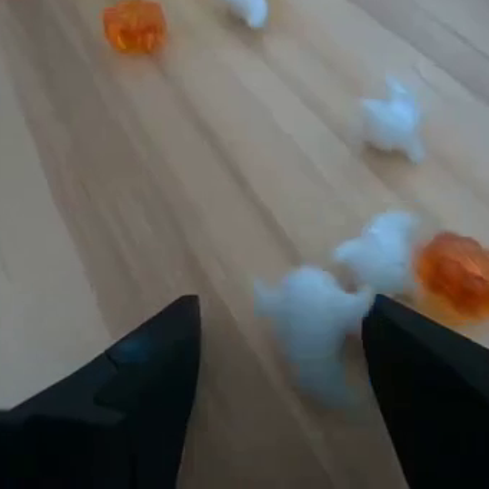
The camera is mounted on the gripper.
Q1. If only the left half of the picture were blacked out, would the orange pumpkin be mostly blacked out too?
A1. no

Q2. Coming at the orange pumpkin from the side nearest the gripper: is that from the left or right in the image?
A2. left

